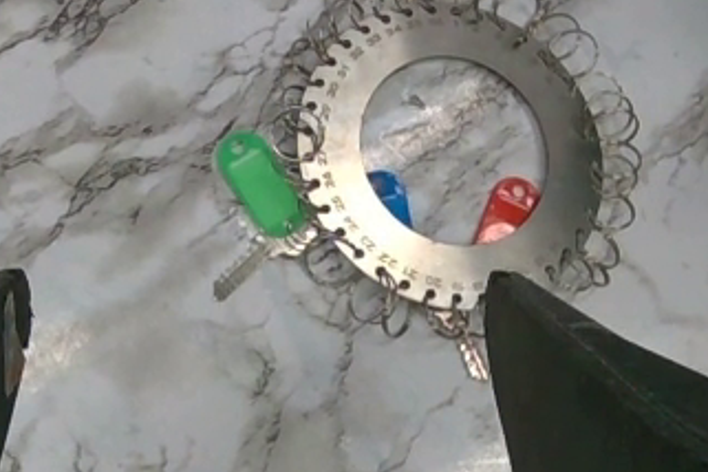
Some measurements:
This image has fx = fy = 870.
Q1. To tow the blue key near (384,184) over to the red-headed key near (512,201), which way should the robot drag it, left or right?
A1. right

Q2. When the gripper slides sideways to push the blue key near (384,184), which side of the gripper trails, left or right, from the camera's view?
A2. left

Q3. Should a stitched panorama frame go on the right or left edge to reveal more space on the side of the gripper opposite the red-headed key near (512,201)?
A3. left

